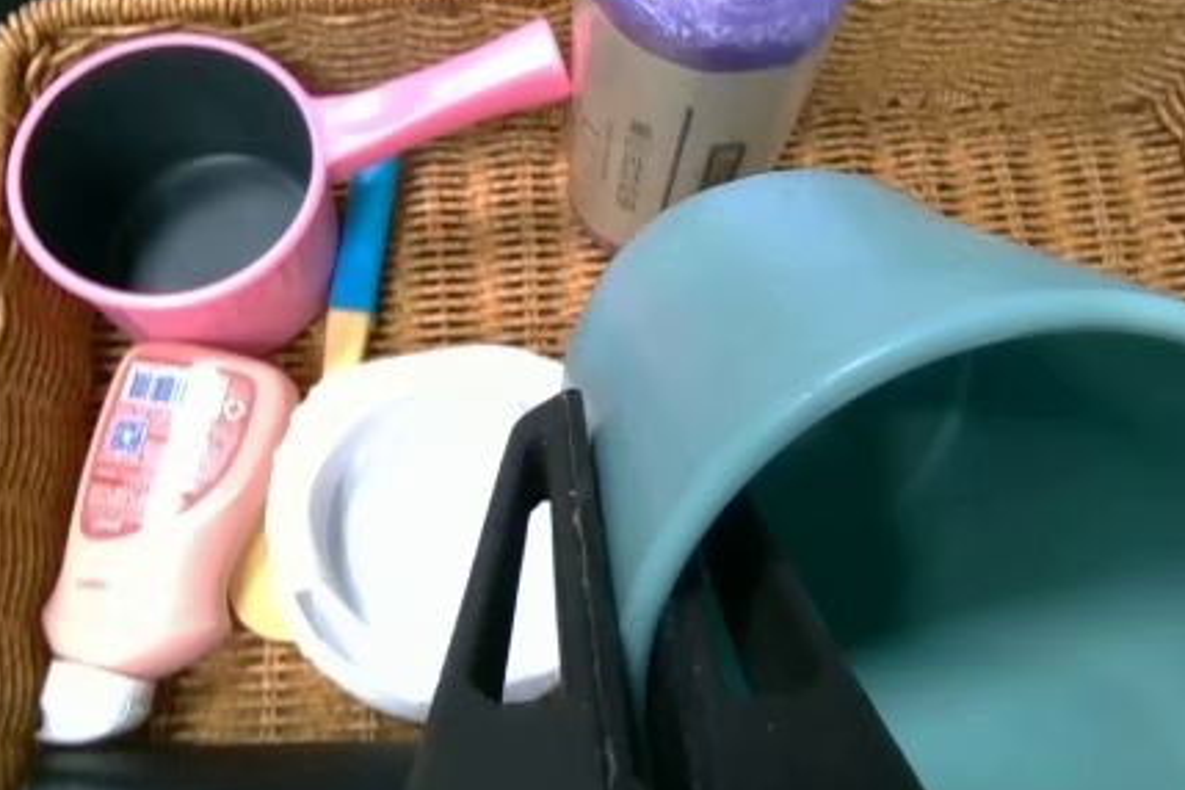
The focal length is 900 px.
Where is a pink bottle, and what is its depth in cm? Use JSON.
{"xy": [161, 512], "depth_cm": 24.4}
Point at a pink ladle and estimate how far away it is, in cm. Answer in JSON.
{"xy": [175, 183], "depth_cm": 29.3}
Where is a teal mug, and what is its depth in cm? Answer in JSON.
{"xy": [1048, 595], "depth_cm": 13.7}
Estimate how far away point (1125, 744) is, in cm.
12.0
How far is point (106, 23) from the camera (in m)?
0.264
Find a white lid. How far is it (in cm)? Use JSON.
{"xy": [399, 523], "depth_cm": 24.5}
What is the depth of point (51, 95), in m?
0.251
